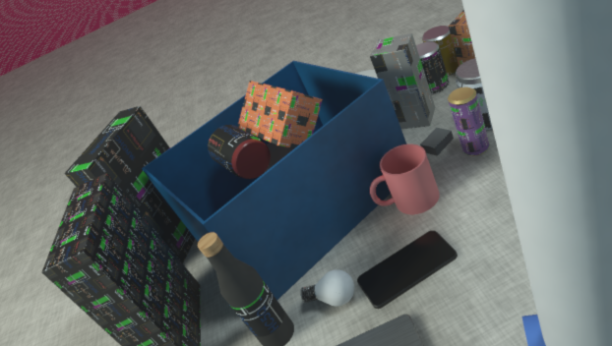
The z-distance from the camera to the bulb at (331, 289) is thirty-one inches.
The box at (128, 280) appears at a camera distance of twenty-nine inches.
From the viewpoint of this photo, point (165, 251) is thirty-six inches away.
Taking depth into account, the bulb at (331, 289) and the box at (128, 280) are twelve inches apart.
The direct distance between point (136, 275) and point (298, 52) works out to forty-five inches.
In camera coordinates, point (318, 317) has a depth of thirty-two inches.
